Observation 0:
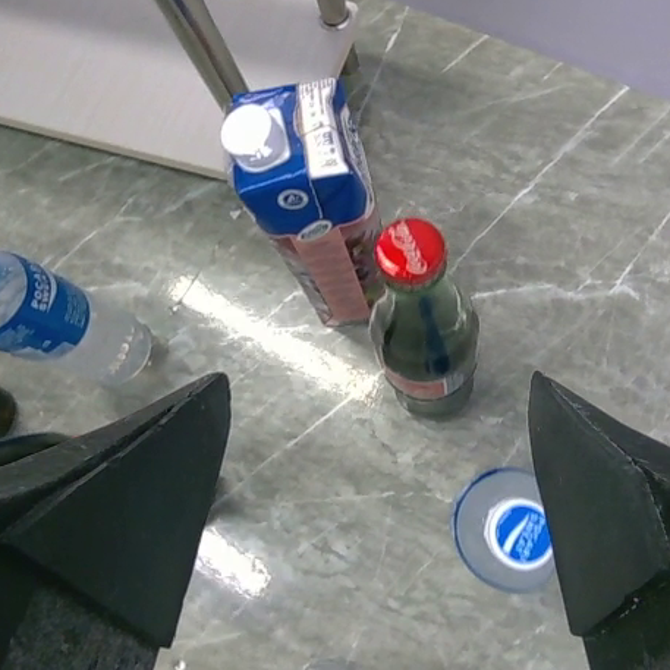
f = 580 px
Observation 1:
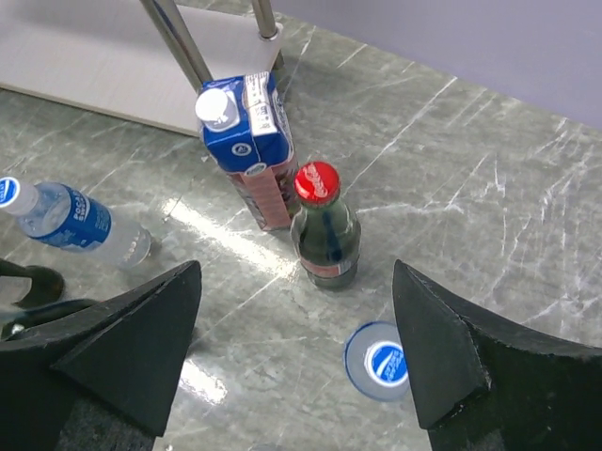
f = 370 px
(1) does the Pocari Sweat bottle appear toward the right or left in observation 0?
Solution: Left
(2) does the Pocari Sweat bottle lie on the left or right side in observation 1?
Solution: Left
